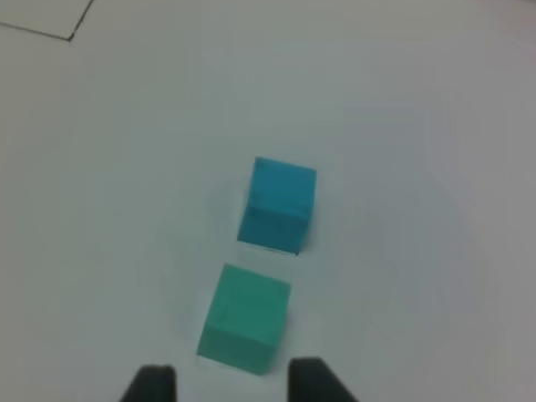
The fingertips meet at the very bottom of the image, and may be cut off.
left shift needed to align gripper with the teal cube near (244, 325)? No.
